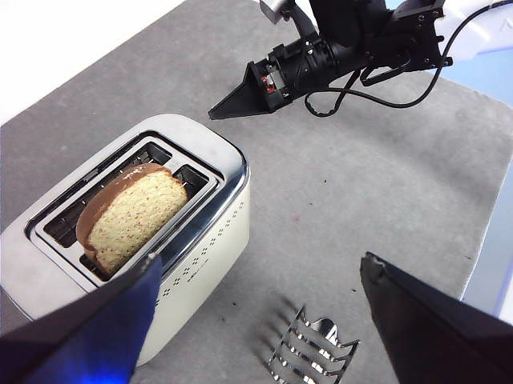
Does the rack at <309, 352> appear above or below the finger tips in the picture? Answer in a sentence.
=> In the picture, the rack at <309, 352> is below the finger tips.
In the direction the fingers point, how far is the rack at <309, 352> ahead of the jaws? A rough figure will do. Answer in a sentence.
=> Along the gripper's pointing direction, the rack at <309, 352> lies ahead of the fingertips by 25 centimetres.
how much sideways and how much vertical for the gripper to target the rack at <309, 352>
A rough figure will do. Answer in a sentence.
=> Lining the jaws up with the rack at <309, 352> requires a translation of 6 centimetres right and 28 centimetres down.
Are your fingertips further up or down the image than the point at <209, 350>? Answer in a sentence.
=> The fingertips are further up in the image.
